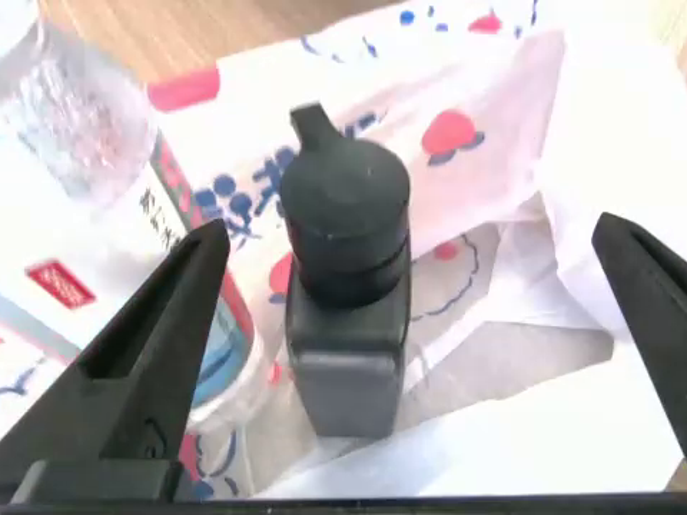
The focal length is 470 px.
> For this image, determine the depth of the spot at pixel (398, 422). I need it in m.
0.211 m
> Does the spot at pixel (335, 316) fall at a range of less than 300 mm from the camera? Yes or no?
Yes
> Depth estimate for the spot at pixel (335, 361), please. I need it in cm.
13.7 cm
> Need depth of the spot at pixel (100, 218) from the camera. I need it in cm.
11.0 cm
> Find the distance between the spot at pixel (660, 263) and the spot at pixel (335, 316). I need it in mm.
84 mm
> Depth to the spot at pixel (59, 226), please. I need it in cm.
10.6 cm
